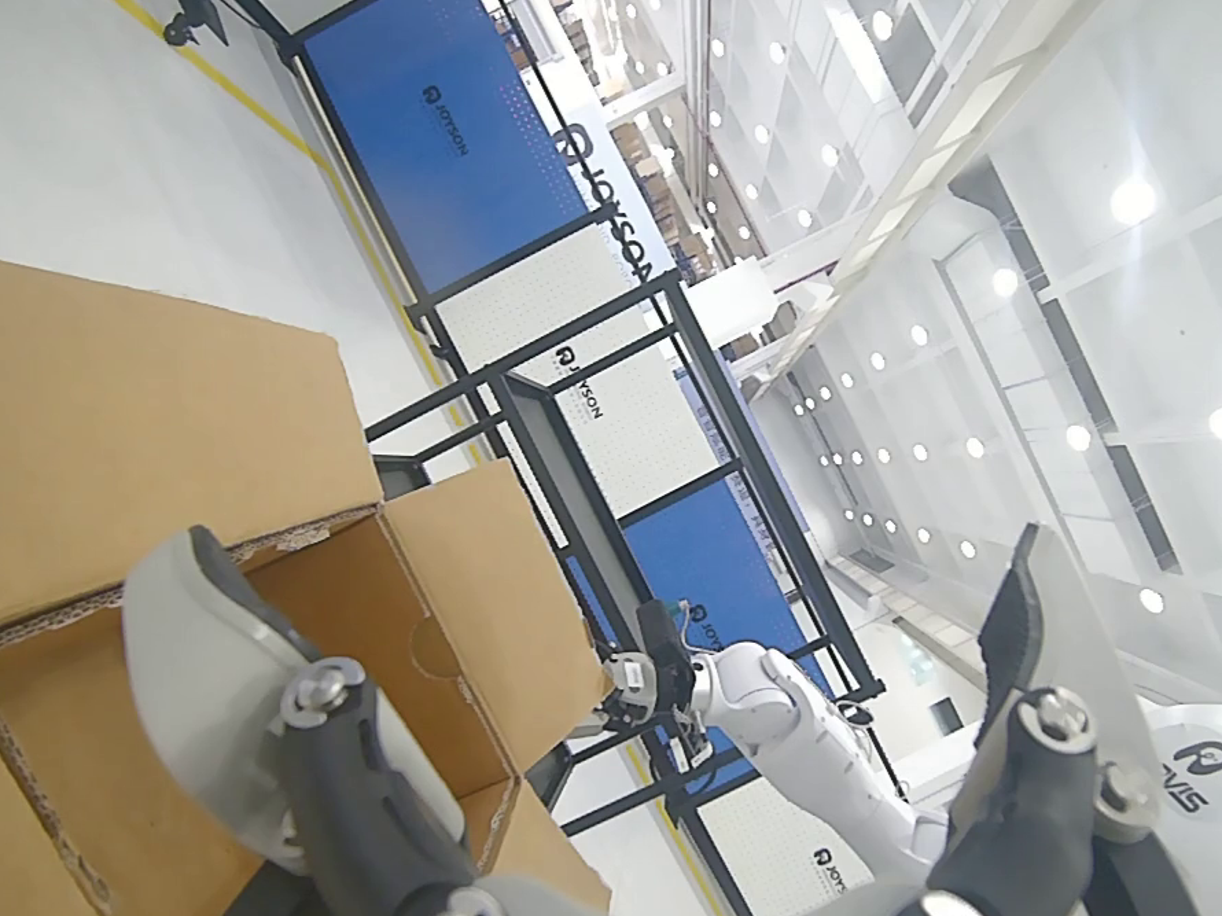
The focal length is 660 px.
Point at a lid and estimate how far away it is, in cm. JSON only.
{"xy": [482, 559], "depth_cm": 51.6}
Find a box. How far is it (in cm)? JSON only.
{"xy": [55, 423], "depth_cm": 21.7}
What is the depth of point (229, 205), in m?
2.010
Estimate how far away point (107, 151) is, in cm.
153.7
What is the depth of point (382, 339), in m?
2.735
